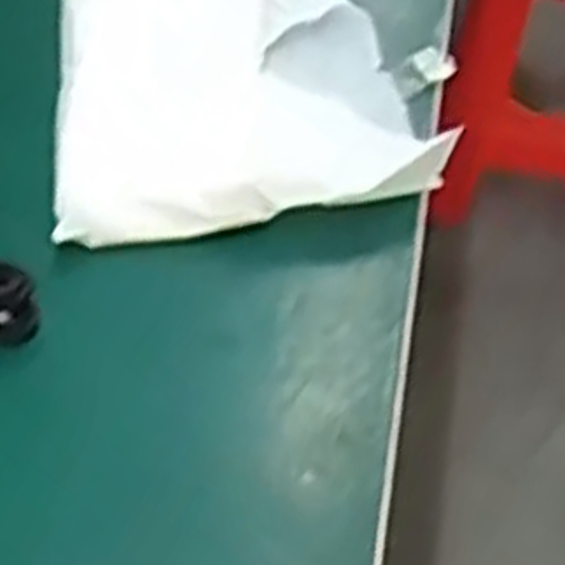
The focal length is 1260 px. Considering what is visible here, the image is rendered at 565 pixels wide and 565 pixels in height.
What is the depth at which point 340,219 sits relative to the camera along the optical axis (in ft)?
1.819

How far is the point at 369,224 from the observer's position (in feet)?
1.831

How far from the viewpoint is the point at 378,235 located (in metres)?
0.559

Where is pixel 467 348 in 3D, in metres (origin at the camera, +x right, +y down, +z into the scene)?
(0.218, 0.079, 1.486)

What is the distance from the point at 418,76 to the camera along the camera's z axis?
24.73 inches

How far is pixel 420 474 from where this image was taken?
1.373m

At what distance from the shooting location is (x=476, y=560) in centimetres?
136.4

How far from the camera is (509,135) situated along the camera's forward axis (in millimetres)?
1545

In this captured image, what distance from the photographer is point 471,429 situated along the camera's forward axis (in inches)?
57.06

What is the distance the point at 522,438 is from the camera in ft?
4.870
